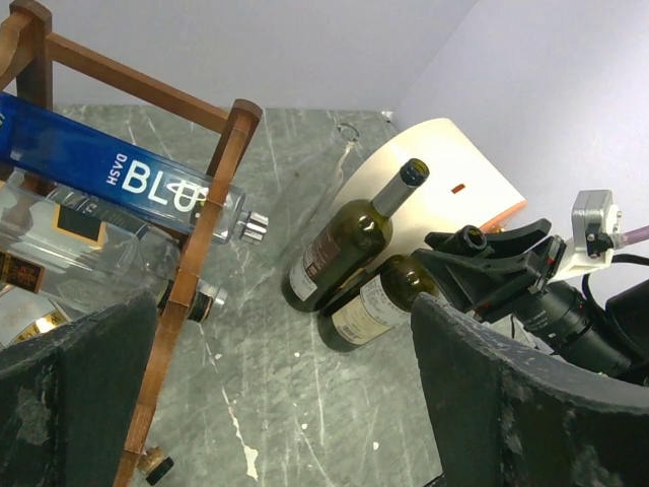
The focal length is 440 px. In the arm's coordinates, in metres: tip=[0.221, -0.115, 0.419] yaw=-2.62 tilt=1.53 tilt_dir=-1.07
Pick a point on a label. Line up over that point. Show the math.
Label: pixel (371, 315)
Where the gripper would land: (135, 469)
Offset right in the picture ≈ 0.238 m
Offset up in the picture ≈ 0.187 m
Picture right, in the arm's axes = (cos(yaw), sin(yaw)) = (cos(-2.62), sin(-2.62)) = (-0.867, -0.498)
Picture up, in the arm's axes = (-sin(yaw), cos(yaw)) = (0.498, -0.867)
Move = offset right × picture right + offset up × picture up = 0.238 × (-0.867, -0.498) + 0.187 × (0.498, -0.867) = (-0.113, -0.281) m
Target = tip + move = (0.221, -0.115) + (-0.113, -0.281) = (0.108, -0.396) m
Distance to move = √((-0.113)² + (-0.281)²) = 0.303 m
Lined up to begin with (within 0.02 m)? 0.303 ≥ 0.02, so no
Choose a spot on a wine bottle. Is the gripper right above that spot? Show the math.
Wine bottle: pixel (353, 238)
Where the gripper would land: (135, 469)
Offset right in the picture ≈ 0.176 m
Offset up in the picture ≈ 0.239 m
Picture right, in the arm's axes = (cos(yaw), sin(yaw)) = (cos(-2.62), sin(-2.62)) = (-0.867, -0.498)
Picture up, in the arm's axes = (-sin(yaw), cos(yaw)) = (0.498, -0.867)
Move = offset right × picture right + offset up × picture up = 0.176 × (-0.867, -0.498) + 0.239 × (0.498, -0.867) = (-0.034, -0.295) m
Target = tip + move = (0.221, -0.115) + (-0.034, -0.295) = (0.187, -0.410) m
Distance to move = √((-0.034)² + (-0.295)²) = 0.297 m
Lined up (within 0.02 m)? 0.297 ≥ 0.02, so no
